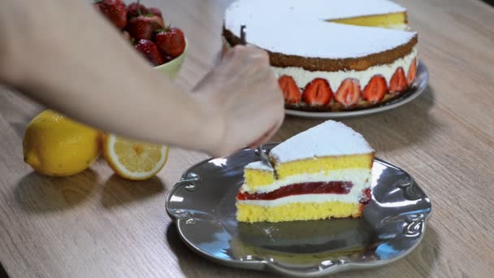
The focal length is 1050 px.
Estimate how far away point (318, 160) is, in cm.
95.2
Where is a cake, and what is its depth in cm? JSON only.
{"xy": [309, 177], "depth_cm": 96.0}
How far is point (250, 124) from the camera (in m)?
0.796
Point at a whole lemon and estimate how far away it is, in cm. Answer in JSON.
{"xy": [59, 145], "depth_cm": 99.3}
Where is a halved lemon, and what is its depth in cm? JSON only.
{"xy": [134, 157], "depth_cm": 101.1}
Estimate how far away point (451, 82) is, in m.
1.242
